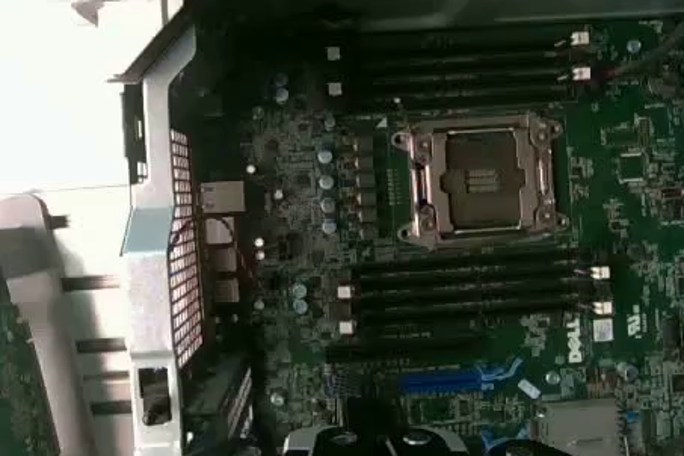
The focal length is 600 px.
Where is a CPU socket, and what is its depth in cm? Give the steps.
Pixel: (482, 184)
Edges: (411, 185), (551, 176)
Size in pixels = sqrt((551 - 411)^2 + (185 - 176)^2) = 140 px
True size: about 8.4 cm
Distance from the camera = focal length * true size / size in pixels = 600 * 8.4 / 140 = 36.0 cm
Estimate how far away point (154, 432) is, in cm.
20.4
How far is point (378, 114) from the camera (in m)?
0.36
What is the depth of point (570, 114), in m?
0.36
